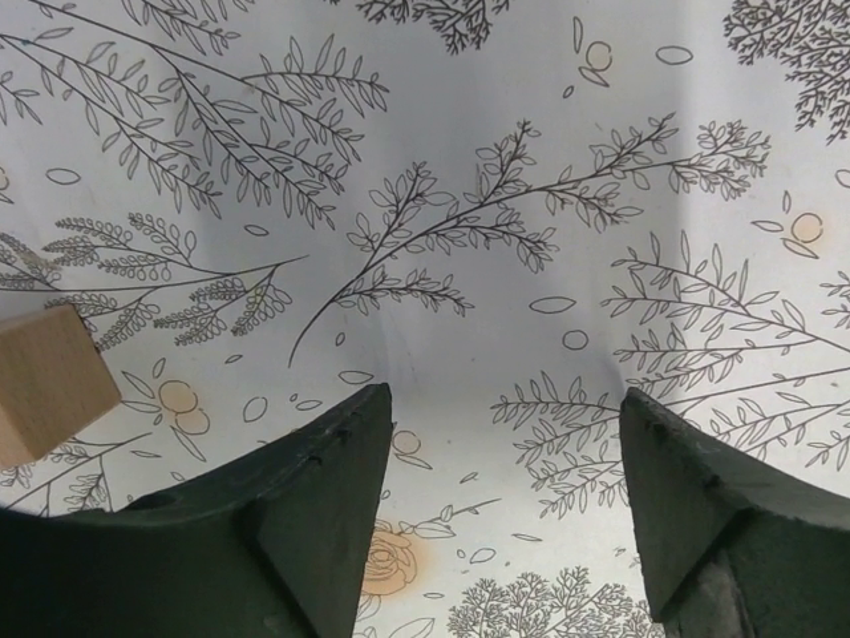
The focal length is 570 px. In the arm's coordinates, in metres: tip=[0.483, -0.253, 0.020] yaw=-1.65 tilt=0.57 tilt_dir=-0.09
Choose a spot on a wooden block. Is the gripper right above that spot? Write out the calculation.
Wooden block: pixel (17, 386)
Going straight down, the gripper lands at: (501, 390)
Gap right in the image ≈ -0.110 m
Gap up in the image ≈ 0.011 m
Image right, in the arm's axes = (cos(yaw), sin(yaw)) = (cos(-1.65), sin(-1.65)) = (-0.079, -0.997)
Image up, in the arm's axes = (-sin(yaw), cos(yaw)) = (0.997, -0.079)
Move = gap right × image right + gap up × image up = -0.110 × (-0.079, -0.997) + 0.011 × (0.997, -0.079) = (0.020, 0.109) m
New position = tip + move = (0.483, -0.253) + (0.020, 0.109) = (0.503, -0.144) m
Distance to move = √(0.020² + 0.109²) = 0.111 m
Lined up (within 0.02 m)? 0.111 ≥ 0.02, so no
